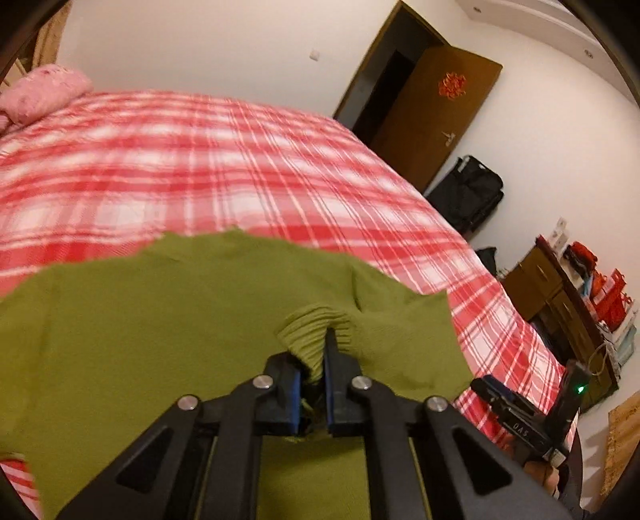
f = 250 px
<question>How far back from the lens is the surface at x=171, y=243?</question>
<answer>23.6 cm</answer>
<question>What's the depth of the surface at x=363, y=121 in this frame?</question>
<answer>344.2 cm</answer>
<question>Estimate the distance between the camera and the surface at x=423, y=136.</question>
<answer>203.4 cm</answer>
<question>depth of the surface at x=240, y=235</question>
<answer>27.1 cm</answer>
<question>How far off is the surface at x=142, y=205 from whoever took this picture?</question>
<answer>25.7 cm</answer>
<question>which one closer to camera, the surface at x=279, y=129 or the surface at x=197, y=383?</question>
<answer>the surface at x=197, y=383</answer>
